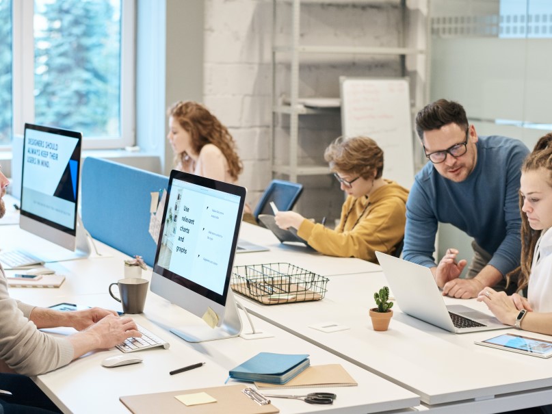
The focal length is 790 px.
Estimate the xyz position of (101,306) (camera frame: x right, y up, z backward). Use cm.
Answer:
(-49, -28, -222)

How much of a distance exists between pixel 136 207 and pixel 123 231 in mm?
160

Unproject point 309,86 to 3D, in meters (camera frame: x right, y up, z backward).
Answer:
(0.21, 0.75, -4.96)

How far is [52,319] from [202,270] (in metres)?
0.42

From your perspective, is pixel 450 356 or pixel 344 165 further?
pixel 344 165

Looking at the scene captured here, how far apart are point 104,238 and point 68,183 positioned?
53cm

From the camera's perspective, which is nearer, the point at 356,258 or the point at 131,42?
the point at 356,258

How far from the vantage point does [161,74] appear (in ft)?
15.3

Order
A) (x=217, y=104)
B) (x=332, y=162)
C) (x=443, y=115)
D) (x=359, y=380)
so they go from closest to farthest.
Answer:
(x=359, y=380) < (x=443, y=115) < (x=332, y=162) < (x=217, y=104)

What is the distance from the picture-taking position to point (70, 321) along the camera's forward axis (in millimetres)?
1996

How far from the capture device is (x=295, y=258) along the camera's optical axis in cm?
298

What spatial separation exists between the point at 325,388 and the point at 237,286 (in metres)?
0.86

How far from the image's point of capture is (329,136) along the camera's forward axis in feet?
16.6

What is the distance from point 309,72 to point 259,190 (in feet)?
2.63

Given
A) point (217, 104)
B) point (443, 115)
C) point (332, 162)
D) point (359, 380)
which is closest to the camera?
point (359, 380)

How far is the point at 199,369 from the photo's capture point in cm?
174

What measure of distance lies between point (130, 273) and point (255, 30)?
2.82m

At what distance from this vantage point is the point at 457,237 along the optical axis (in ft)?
15.6

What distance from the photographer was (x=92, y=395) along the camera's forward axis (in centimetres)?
157

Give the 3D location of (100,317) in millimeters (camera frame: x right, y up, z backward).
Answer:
(-447, -281, -2010)

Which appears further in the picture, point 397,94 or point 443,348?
point 397,94

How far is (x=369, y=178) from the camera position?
9.89ft

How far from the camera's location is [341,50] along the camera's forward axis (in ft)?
15.5
